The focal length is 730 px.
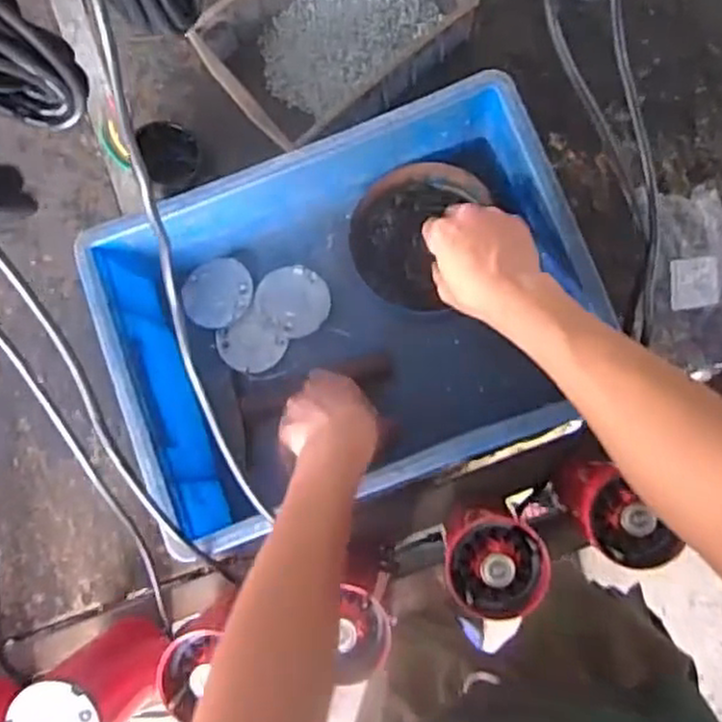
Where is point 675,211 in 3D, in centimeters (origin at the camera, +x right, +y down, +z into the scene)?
(30.8, -14.6, 71.2)

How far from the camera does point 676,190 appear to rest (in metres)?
0.736

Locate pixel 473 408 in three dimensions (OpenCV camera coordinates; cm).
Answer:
(11.2, 4.8, 72.6)

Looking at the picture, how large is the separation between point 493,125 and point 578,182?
0.127m

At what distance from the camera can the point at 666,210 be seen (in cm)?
72.0

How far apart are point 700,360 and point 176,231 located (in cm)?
50.0

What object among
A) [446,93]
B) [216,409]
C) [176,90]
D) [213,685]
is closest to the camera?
[213,685]

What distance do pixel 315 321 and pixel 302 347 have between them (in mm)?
43

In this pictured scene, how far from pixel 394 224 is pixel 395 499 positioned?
274 millimetres

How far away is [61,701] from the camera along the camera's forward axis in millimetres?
571

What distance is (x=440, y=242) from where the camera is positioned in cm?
59.6

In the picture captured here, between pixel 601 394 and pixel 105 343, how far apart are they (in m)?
0.407

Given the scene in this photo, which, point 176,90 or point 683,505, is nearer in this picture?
point 683,505

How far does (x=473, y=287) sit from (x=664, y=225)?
0.264 metres

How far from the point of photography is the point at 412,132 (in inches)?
25.48

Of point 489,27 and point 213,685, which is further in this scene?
point 489,27

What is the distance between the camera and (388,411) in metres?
0.748

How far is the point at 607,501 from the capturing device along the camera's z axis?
0.577m

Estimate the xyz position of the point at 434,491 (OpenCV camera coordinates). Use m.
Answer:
(0.073, 0.129, 0.718)

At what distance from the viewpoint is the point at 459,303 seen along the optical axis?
59.0 centimetres

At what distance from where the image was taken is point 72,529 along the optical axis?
76.4 centimetres

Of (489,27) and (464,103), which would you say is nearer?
(464,103)

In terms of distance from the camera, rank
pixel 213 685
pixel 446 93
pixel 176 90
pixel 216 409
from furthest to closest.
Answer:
pixel 176 90, pixel 216 409, pixel 446 93, pixel 213 685
